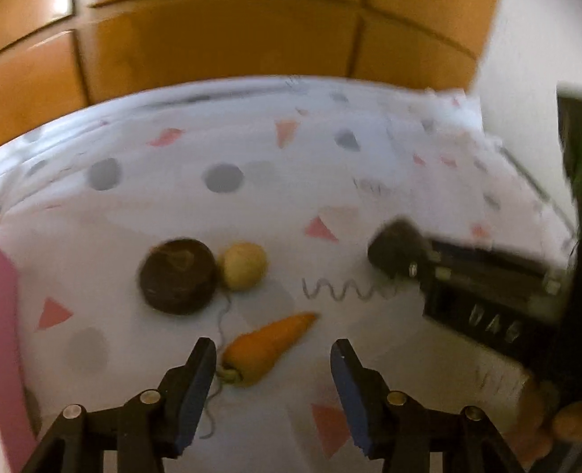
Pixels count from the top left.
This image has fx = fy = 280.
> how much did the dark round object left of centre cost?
Can't tell its price from the photo.
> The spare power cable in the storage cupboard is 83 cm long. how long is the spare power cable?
The spare power cable is 83 cm long.
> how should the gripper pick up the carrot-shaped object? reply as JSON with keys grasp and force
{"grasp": "close the fingers across its narrow width, near the thicker end", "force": "gentle"}
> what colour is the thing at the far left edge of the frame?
pink
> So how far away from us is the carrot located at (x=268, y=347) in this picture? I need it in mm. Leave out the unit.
113
